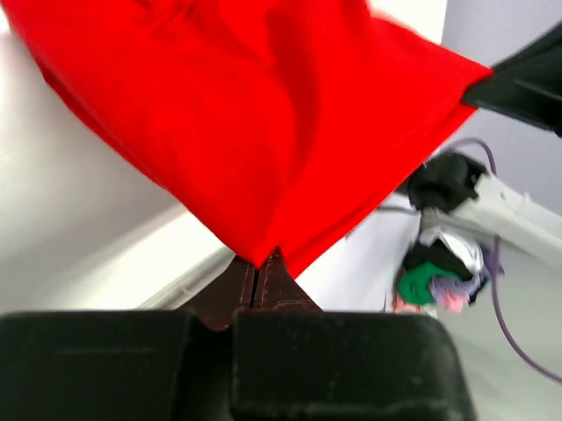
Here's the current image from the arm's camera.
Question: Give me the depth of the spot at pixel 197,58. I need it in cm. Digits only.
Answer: 21.3

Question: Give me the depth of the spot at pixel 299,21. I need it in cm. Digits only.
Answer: 23.7

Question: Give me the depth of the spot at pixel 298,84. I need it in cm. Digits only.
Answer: 21.8

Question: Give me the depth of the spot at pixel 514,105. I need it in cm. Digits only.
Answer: 26.9

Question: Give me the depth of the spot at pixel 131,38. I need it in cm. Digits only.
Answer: 19.9

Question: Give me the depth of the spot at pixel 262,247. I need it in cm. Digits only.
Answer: 13.5

